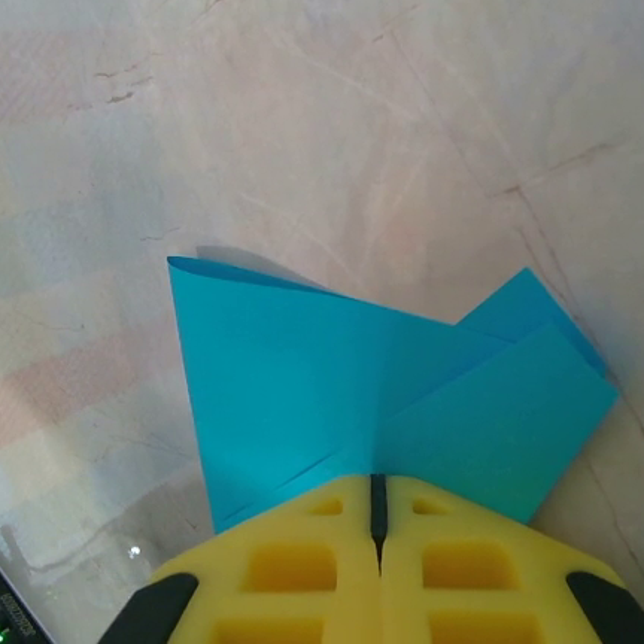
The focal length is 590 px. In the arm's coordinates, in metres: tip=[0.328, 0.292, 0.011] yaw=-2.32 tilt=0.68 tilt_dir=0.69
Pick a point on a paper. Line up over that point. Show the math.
Paper: at (303, 376)
Where the gripper would land: (390, 500)
Gap right in the image ≈ -0.016 m
Gap up in the image ≈ 0.018 m
Image right, in the arm's axes = (cos(yaw), sin(yaw)) = (cos(-2.32), sin(-2.32)) = (-0.681, -0.732)
Image up, in the arm's axes = (-sin(yaw), cos(yaw)) = (0.732, -0.681)
Move = gap right · image right + gap up · image up = -0.016 · (-0.681, -0.732) + 0.018 · (0.732, -0.681) = (0.024, -0.001) m
Target = tip + move = (0.328, 0.292) + (0.024, -0.001) = (0.352, 0.291) m
Length of the move = √(0.024² + (-0.001)²) = 0.024 m
Lined up already (within 0.02 m)? 0.024 ≥ 0.02, so no
